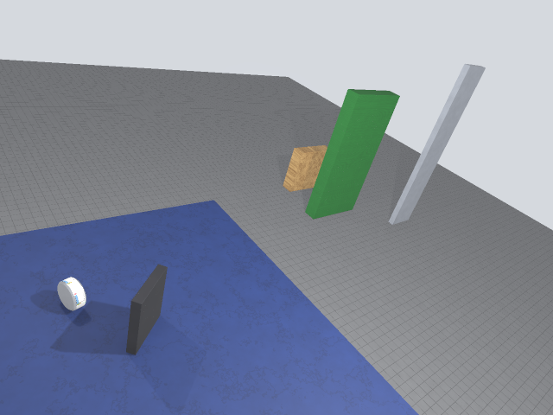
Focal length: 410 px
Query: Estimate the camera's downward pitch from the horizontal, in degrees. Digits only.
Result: 30
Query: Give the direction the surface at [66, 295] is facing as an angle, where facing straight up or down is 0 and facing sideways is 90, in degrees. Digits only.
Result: 89
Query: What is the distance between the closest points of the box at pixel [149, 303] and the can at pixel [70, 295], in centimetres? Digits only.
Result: 15.7
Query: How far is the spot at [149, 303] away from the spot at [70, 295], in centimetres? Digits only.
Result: 22.8
